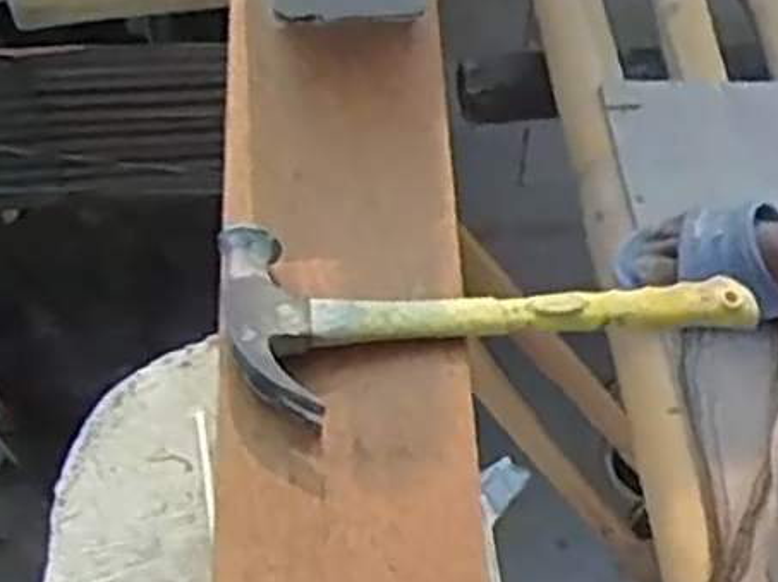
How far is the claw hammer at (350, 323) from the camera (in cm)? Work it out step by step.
Edges: (219, 266), (755, 327)
Real span across the view ≈ 29.2 cm
Span in the image = sqrt((755 - 219)^2 + (327 - 266)^2) = 539 px
Focal length ≈ 1110 px
Distance from the camera = focal length * real span / span in the image = 1110 * 29.2 / 539 = 60.1 cm
